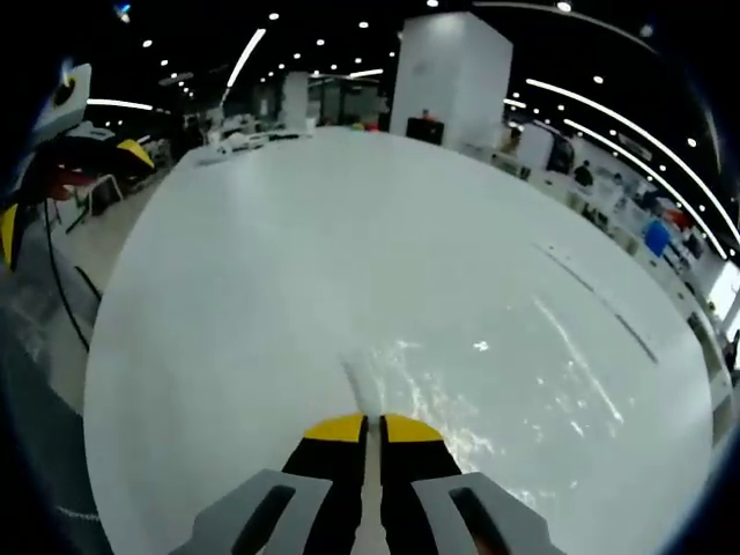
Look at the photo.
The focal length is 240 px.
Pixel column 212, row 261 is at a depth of 8 in.
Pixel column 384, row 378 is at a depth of 6 in.
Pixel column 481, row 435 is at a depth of 4 in.
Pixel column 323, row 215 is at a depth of 11 in.
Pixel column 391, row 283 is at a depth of 8 in.
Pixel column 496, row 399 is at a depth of 5 in.
